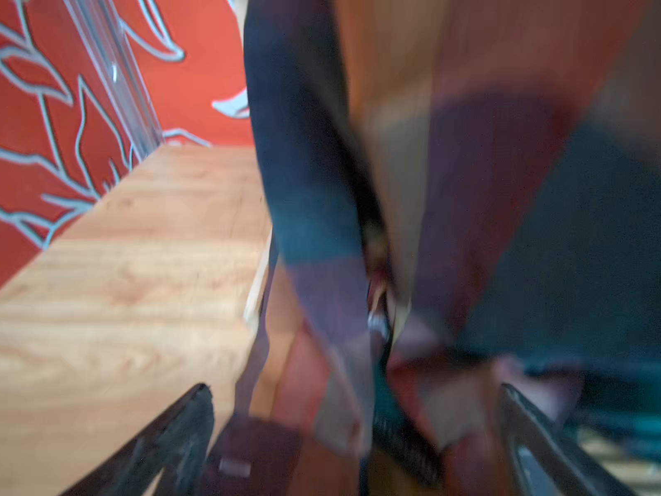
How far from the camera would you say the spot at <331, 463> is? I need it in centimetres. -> Approximately 15.8 cm.
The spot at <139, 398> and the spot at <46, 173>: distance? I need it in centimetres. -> My estimate is 31.3 cm.
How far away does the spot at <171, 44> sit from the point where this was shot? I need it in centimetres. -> It's roughly 41.1 cm from the lens.
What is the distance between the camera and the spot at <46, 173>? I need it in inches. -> The spot at <46, 173> sits about 14.0 in away.
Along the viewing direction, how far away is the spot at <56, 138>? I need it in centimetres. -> 36.5 cm from the camera.
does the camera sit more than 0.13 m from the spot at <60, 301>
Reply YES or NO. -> YES
